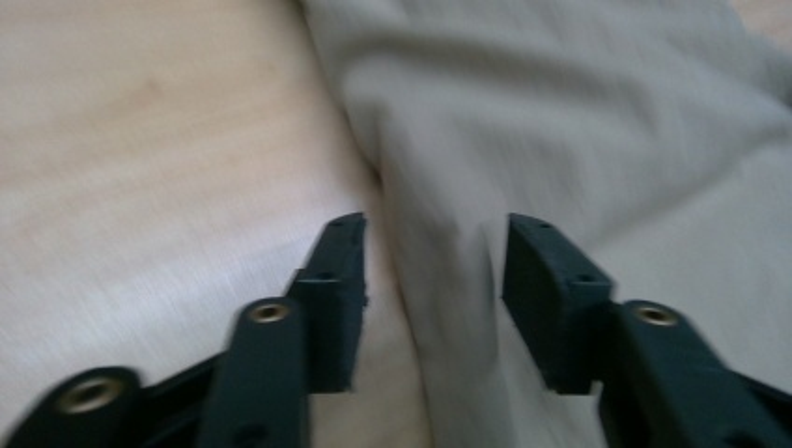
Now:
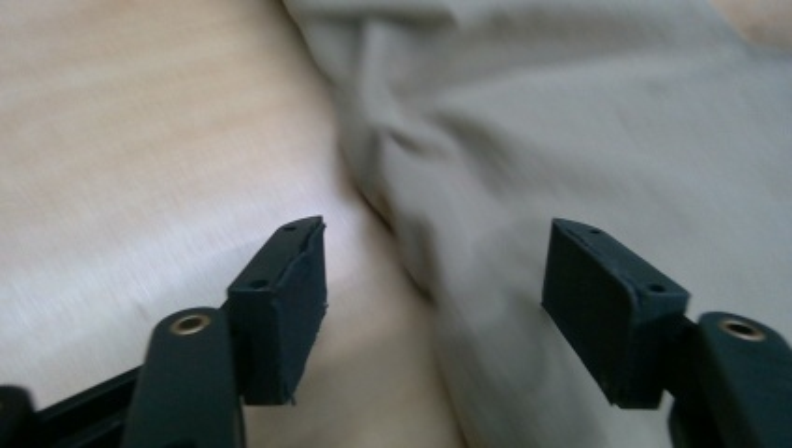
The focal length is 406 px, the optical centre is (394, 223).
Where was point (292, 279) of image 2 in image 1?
on the gripper
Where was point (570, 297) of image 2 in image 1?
on the gripper
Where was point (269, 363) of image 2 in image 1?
on the gripper
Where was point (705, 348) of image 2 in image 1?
on the gripper
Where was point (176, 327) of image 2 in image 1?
on the gripper
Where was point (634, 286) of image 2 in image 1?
on the gripper
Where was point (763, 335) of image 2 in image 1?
on the gripper
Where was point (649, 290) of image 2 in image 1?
on the gripper
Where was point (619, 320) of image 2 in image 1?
on the gripper
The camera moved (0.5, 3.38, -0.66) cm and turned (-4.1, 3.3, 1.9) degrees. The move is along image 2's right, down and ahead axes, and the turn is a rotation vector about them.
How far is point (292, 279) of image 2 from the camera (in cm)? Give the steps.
Match in image 1: it moves with the camera, so can't triangulate
Depth ≈ 7.4 cm
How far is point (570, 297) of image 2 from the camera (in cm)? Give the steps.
Match in image 1: it moves with the camera, so can't triangulate
Depth ≈ 8.8 cm
